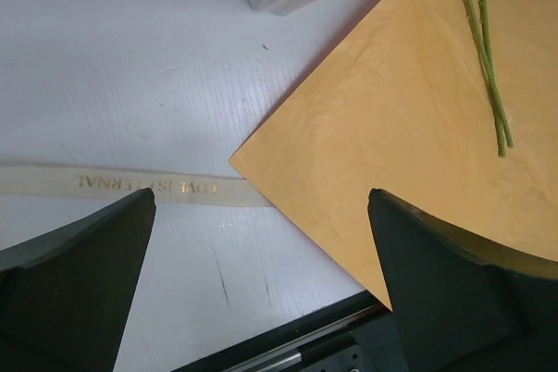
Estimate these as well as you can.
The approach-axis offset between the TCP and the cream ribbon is 3 in.
